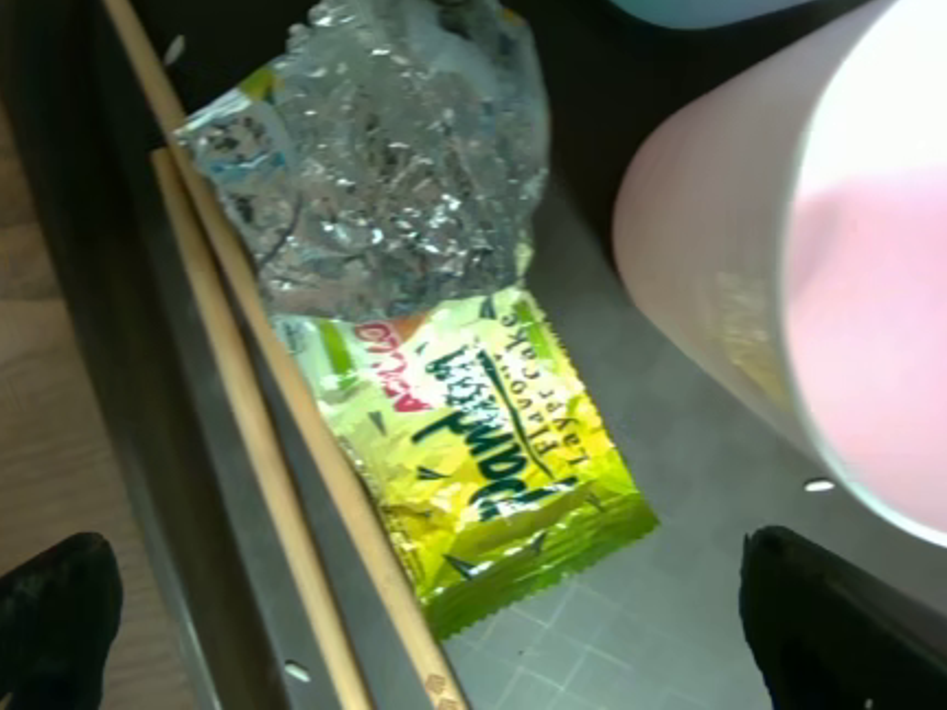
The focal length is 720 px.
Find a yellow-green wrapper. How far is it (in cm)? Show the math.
Pixel: (457, 406)
Opposite edges: (363, 478), (573, 369)
Apparent size = √((573 - 363)² + (478 - 369)²) = 237 px
Real size ≈ 5.2 cm
Depth = focal length × real size / apparent size = 720 × 5.2 / 237 = 15.8 cm
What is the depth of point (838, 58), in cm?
8.0
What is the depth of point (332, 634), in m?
0.165
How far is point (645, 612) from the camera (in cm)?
17.5
